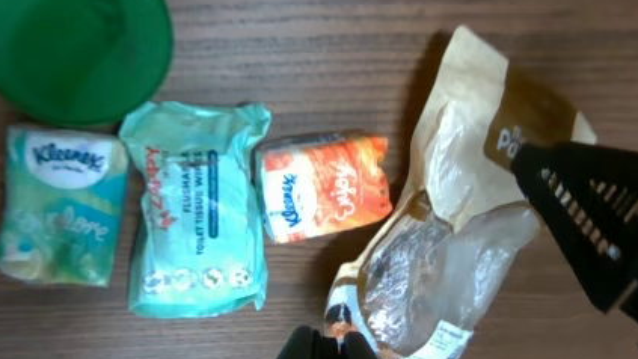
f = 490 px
**Question:** How far does the point at [68, 288] sit from the point at [160, 216] (mm)?
**Answer:** about 75 mm

**Question:** which of the point at [355, 80] and the point at [210, 216] does the camera see from farther away
**Answer:** the point at [355, 80]

**Question:** Could you estimate how far the point at [341, 198] is from the camera (mm)?
**Answer:** about 275 mm

**Question:** Estimate how far the point at [590, 323] lies from the point at [341, 198] in the physical scene. Report lengths in mm.
**Answer:** about 270 mm

**Question:** Between the point at [590, 323] and the point at [68, 288], which is nearer the lens?
**Answer:** the point at [68, 288]

